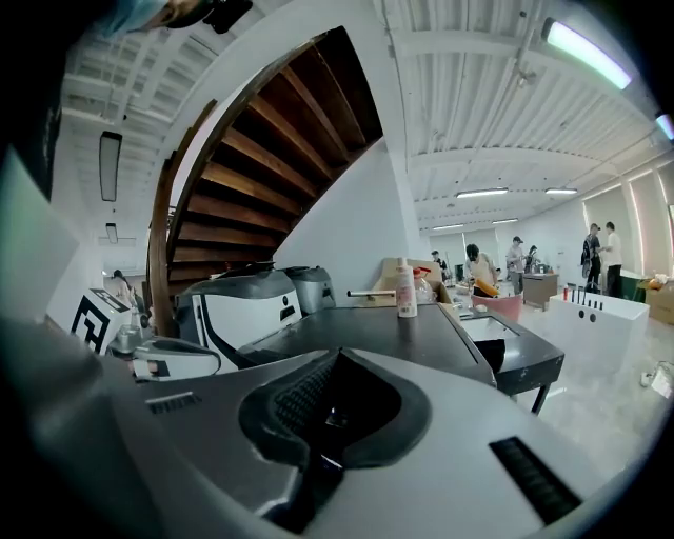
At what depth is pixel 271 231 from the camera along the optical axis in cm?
182.1

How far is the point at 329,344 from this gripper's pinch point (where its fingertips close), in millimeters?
333

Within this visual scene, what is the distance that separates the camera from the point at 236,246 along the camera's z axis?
168.3cm

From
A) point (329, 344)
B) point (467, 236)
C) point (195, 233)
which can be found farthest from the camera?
point (467, 236)

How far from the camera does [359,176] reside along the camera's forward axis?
1649 millimetres

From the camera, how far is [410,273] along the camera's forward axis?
0.53 metres

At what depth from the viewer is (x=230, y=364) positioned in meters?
0.58

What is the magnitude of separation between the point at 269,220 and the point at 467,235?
5.69 meters

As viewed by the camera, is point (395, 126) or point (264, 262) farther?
point (395, 126)

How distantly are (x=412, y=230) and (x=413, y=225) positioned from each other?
14.2 centimetres

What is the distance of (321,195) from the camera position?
5.804 feet

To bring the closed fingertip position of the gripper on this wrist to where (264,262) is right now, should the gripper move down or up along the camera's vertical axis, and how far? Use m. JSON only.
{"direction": "up", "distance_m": 0.099}

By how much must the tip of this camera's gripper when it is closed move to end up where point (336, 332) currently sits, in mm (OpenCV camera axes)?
(-1, 143, 388)

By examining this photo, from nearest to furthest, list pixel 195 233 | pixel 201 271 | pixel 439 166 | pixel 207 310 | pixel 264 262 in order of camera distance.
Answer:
pixel 207 310, pixel 264 262, pixel 195 233, pixel 201 271, pixel 439 166

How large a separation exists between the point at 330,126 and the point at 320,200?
80.3 centimetres

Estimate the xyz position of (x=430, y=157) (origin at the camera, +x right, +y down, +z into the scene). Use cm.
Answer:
(136.1, -170.3, 188.7)

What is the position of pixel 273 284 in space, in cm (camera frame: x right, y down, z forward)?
(-33.1, 6.8, 77.0)

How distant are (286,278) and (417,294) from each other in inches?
31.06

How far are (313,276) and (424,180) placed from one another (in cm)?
295.3

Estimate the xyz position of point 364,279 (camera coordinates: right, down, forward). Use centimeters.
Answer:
(28.4, 8.9, 172.4)

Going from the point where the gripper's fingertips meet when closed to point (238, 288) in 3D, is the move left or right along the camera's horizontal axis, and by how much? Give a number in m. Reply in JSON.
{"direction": "left", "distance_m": 0.437}

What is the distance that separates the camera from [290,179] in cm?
133.8

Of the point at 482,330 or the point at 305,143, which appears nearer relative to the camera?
the point at 482,330

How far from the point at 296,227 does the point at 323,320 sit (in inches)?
60.59

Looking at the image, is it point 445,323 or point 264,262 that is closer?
point 445,323

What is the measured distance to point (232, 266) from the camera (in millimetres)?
1645

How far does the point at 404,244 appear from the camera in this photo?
1.58 m
